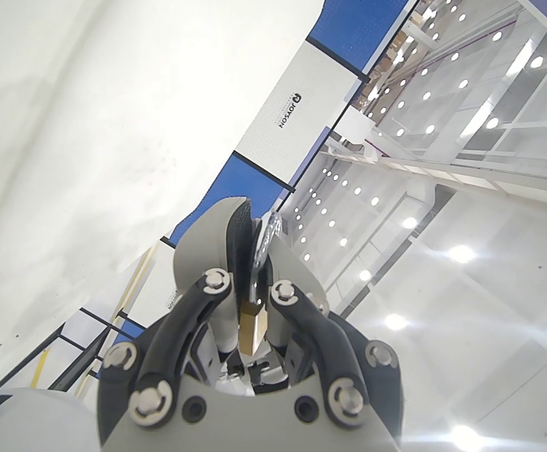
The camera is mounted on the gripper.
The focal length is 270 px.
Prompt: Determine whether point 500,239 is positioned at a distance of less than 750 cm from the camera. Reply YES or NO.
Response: YES

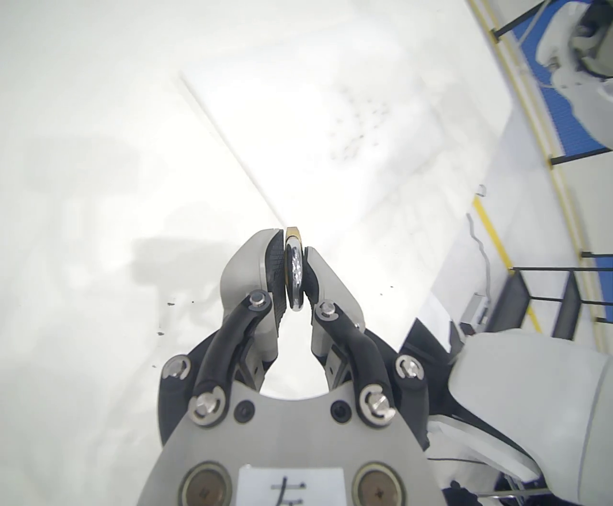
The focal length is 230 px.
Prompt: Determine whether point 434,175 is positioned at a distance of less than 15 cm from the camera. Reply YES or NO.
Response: NO

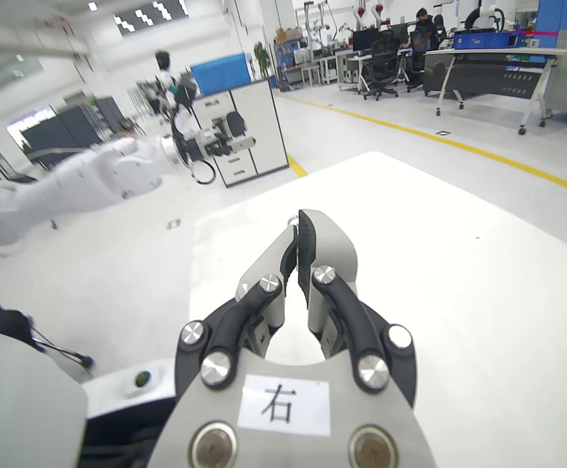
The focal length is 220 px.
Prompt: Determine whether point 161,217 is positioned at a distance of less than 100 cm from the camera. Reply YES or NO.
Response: NO

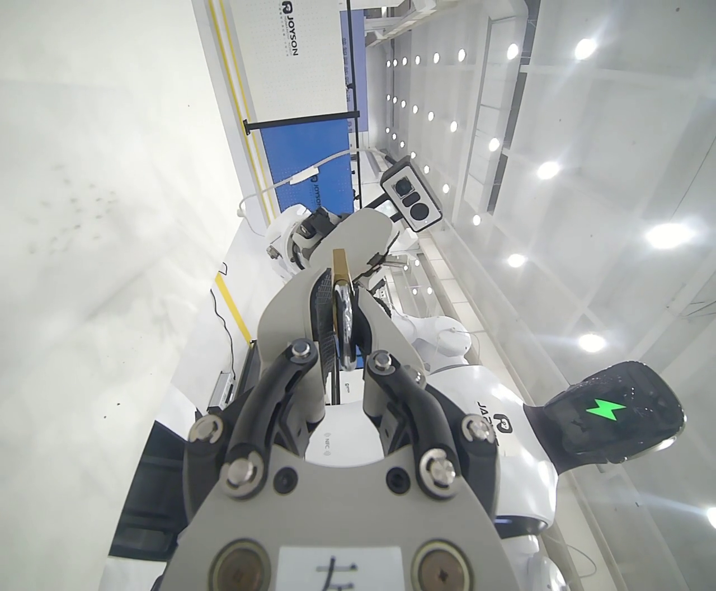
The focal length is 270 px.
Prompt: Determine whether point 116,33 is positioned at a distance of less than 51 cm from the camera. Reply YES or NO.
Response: YES

